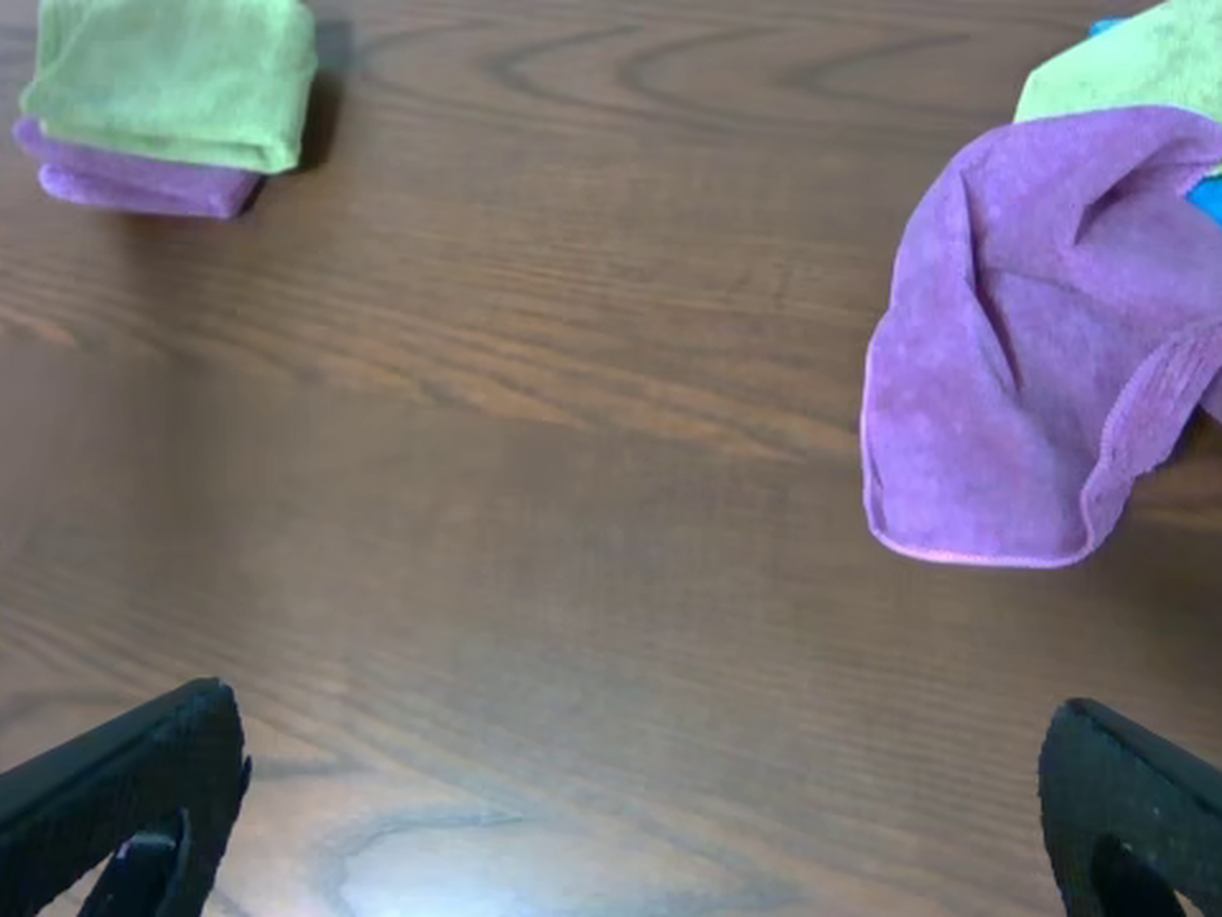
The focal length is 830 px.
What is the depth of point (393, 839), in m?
0.36
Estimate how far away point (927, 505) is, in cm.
36.4
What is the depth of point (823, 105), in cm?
47.5
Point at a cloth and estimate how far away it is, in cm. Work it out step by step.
Pixel: (1055, 327)
Edges: (1070, 118), (1148, 468)
Size in pixels = √((1148 - 1070)² + (468 - 118)²) = 359 px
Real size ≈ 15.5 cm
Depth = focal length × real size / size in pixels = 830 × 15.5 / 359 = 35.8 cm
